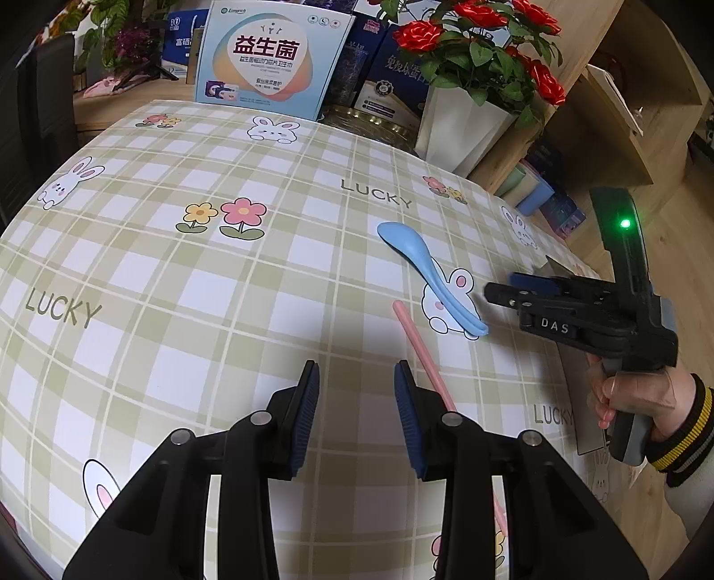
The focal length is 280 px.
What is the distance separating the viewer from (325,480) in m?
0.132

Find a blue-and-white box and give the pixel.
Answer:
(272,58)

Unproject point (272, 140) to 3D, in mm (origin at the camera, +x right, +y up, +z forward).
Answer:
(-109, 207, 312)

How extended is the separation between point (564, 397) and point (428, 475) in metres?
0.301

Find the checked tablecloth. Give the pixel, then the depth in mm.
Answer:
(223, 290), 176 mm

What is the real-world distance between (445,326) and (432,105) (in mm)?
406

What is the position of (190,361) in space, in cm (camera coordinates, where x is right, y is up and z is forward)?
(-9.9, -3.9, 14.2)

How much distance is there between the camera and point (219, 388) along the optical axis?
140 mm

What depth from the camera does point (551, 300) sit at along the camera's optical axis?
0.496 ft

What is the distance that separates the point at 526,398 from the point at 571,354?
114 millimetres

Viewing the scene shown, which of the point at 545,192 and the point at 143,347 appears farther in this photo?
the point at 545,192

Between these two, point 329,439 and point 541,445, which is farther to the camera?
point 329,439

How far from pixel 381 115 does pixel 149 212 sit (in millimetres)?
615

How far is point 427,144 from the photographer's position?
0.455 metres

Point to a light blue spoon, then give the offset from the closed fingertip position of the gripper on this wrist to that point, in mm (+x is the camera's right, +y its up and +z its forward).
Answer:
(429, 272), offset (70, 57, 122)

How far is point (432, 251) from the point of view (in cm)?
28.5

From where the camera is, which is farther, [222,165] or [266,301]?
[222,165]

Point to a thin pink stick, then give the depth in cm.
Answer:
(420,353), 20.5 cm

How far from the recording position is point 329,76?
38.2 cm

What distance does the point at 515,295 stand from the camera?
195mm

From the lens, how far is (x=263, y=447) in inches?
2.65
